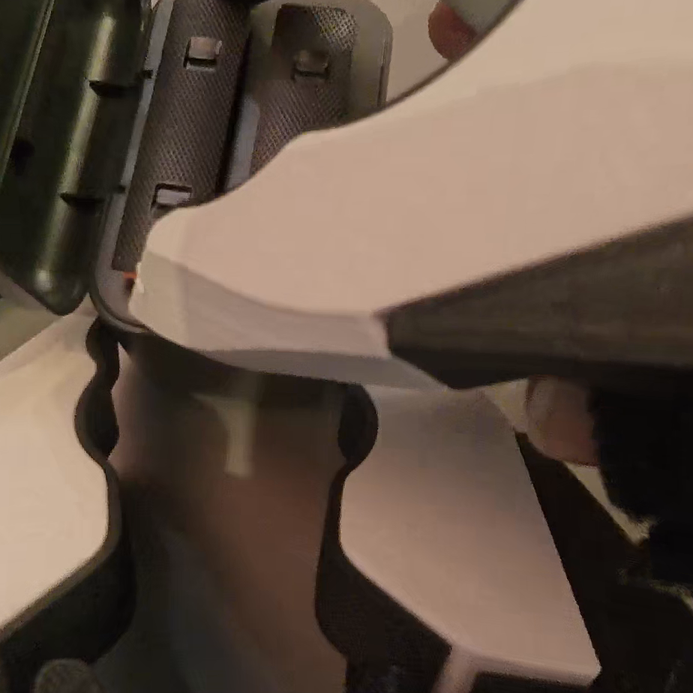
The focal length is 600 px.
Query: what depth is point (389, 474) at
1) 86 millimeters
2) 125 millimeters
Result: 1
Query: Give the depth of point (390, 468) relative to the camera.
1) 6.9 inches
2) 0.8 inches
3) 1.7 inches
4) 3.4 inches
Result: 4
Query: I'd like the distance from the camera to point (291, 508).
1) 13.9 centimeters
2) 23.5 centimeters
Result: 1
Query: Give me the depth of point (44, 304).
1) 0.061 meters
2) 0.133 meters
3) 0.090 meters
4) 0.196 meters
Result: 3
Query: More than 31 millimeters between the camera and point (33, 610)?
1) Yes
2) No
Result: 1
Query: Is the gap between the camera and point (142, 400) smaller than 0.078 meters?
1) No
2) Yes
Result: 1
